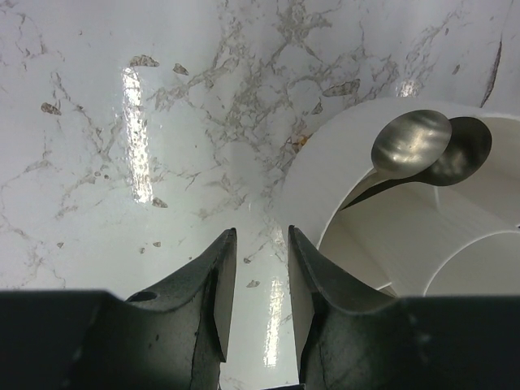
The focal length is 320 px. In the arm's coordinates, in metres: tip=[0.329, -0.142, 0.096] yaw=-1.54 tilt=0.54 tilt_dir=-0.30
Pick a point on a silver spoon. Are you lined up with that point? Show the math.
Silver spoon: at (414, 140)
Spot straight below the gripper: (239, 179)
Error right in the picture ≈ 0.058 m
Error up in the picture ≈ 0.046 m
Picture right, in the arm's axes = (cos(yaw), sin(yaw)) = (cos(-1.54), sin(-1.54)) = (0.031, -1.000)
Picture up, in the arm's axes = (-sin(yaw), cos(yaw)) = (1.000, 0.031)
Move = error right * picture right + error up * picture up = 0.058 * (0.031, -1.000) + 0.046 * (1.000, 0.031) = (0.048, -0.057) m
Target = tip + move = (0.329, -0.142) + (0.048, -0.057) = (0.377, -0.199) m
Distance to move = sqrt(0.048^2 + (-0.057)^2) = 0.075 m
Lined up (within 0.02 m)? 0.075 >= 0.02, so no
